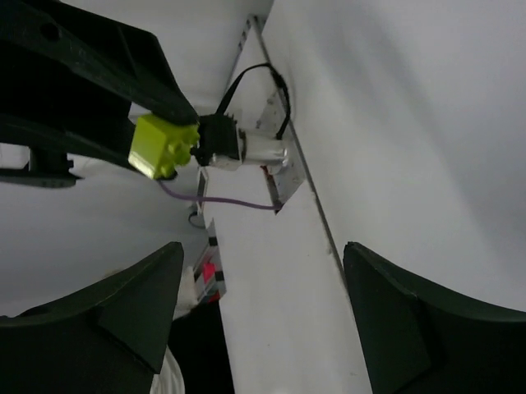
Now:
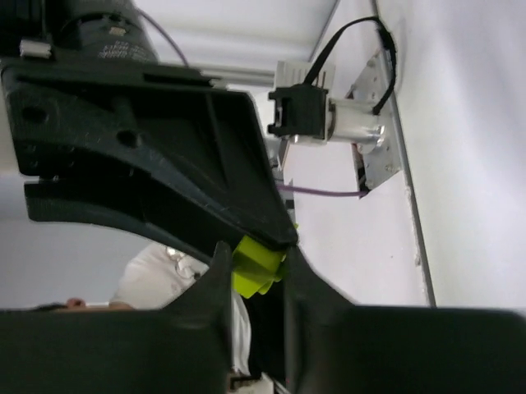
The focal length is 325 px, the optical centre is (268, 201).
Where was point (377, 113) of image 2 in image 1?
[280, 138]
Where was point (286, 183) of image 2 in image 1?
[207, 224]
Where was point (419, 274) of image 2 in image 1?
[331, 260]
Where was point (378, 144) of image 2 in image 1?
[284, 164]
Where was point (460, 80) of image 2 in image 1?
[336, 103]
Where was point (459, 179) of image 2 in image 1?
[347, 175]
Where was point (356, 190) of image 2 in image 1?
[271, 205]
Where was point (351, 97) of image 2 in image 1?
[257, 128]
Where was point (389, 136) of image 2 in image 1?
[292, 156]
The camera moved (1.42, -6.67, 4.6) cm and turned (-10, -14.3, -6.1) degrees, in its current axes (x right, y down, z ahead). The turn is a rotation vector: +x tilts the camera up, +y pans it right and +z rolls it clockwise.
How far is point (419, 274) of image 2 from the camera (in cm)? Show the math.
Same point in image 1: (331, 260)
Lens distortion: small
With the camera's turn undone = (331, 260) rotated by (10, 14.3, 6.1) degrees = (415, 216)
Shift in y = 216 - 274 = -58 px
Pixels from centre = 216 - 201 = 15 px
Depth = (focal length * move down - pixels from centre * move ahead) / shift = (325 * (-6.67) - 15 * 4.6) / (-58) = (-2167.75 - 69) / (-58) = -2236.75 / (-58) = 38.6 cm
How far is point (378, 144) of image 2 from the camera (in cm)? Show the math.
Same point in image 1: (284, 164)
Lens distortion: small
With the camera's turn undone = (284, 164) rotated by (10, 14.3, 6.1) degrees = (378, 108)
Shift in y = 108 - 144 = -36 px
Pixels from centre = 108 - 201 = -93 px
Depth = (focal length * move down - pixels from centre * move ahead) / shift = (325 * (-6.67) - (-93) * 4.6) / (-36) = (-2167.75 - (-427.8)) / (-36) = -1739.95 / (-36) = 48.3 cm
